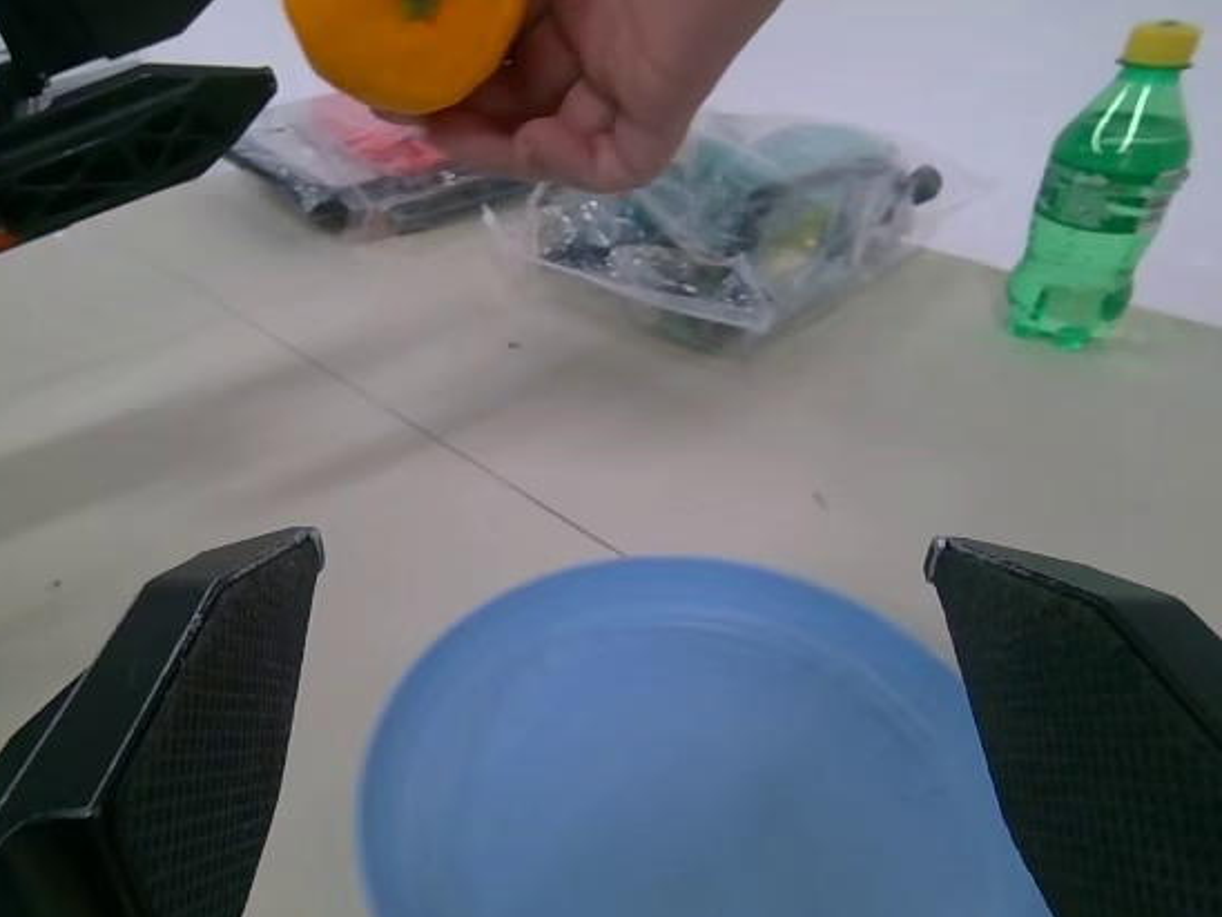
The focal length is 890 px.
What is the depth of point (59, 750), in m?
0.061
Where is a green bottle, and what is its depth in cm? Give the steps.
Location: (1091, 184)
Opposite edges: (1051, 154), (1168, 209)
Span in the image = √((1168 − 1051)² + (209 − 154)²) = 129 px
Actual span ≈ 6.2 cm
Distance = focal length × actual span / span in the image = 890 × 6.2 / 129 = 42.8 cm
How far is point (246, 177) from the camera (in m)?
0.809
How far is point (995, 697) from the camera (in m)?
0.089
